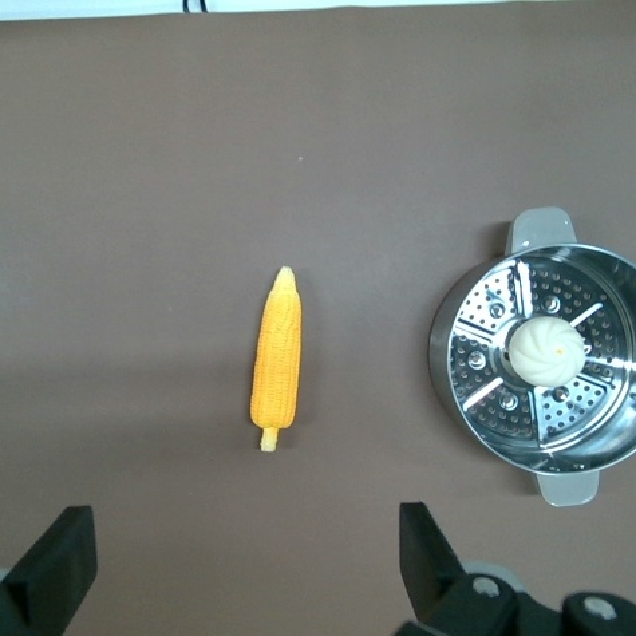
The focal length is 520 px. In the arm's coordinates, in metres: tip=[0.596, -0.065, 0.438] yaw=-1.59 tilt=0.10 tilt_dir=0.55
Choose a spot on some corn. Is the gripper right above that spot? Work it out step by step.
Corn: at (280, 364)
Going straight down, the gripper lands at: (290, 365)
Error right in the image ≈ -0.010 m
Error up in the image ≈ 0.001 m
Image right, in the arm's axes = (cos(yaw), sin(yaw)) = (cos(-1.59), sin(-1.59)) = (-0.019, -1.000)
Image up, in the arm's axes = (-sin(yaw), cos(yaw)) = (1.000, -0.019)
Move = error right * image right + error up * image up = -0.010 * (-0.019, -1.000) + 0.001 * (1.000, -0.019) = (0.001, 0.010) m
Goal = tip + move = (0.596, -0.065) + (0.001, 0.010) = (0.597, -0.055) m
Length of the move = sqrt(0.001^2 + 0.010^2) = 0.010 m
Lined up (within 0.02 m)? 0.010 < 0.02, so yes
